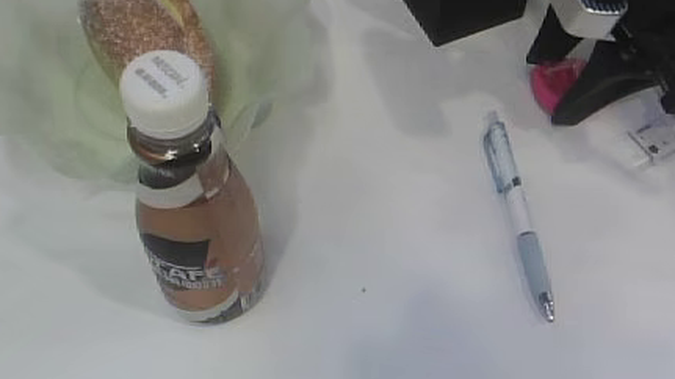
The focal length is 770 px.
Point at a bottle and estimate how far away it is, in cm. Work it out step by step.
Position in the image: (198, 216)
Endpoints: (137, 205), (235, 169)
Apparent size = sqrt((235 - 137)^2 + (205 - 169)^2) = 104 px
True size ≈ 4.6 cm
Depth = focal length * true size / apparent size = 770 * 4.6 / 104 = 34.1 cm
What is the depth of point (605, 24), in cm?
37.6
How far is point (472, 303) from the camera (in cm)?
43.6
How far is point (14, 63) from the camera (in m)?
0.479
